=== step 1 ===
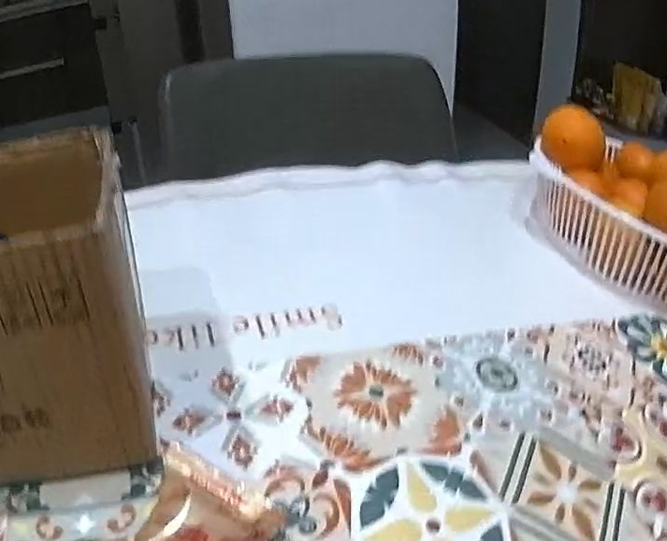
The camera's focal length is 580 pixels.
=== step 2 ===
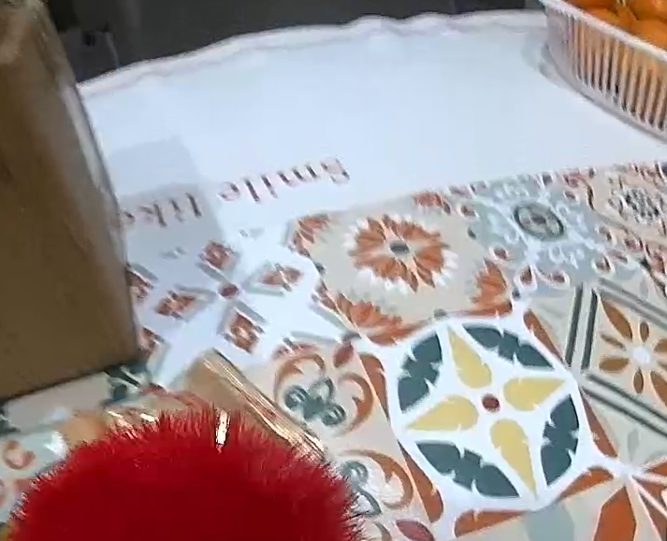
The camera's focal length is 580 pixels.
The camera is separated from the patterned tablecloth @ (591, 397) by 23.7 centimeters.
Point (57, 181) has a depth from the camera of 17.9 centimeters.
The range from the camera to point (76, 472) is 9.4 centimeters.
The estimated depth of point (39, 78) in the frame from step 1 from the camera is 285.4 centimeters.
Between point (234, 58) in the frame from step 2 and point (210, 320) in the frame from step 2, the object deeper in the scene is point (234, 58) in the frame from step 2.
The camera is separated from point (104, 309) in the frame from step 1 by 22.8 centimeters.
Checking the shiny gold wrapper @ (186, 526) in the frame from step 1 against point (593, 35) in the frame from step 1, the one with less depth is the shiny gold wrapper @ (186, 526) in the frame from step 1.
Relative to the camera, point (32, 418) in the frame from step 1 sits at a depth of 24.5 centimeters.
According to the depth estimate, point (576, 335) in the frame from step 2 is 26.3 centimeters from the camera.
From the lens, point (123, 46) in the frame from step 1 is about 144.6 centimeters away.
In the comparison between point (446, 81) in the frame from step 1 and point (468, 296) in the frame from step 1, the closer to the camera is point (468, 296) in the frame from step 1.
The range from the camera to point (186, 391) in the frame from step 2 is 23.8 centimeters.
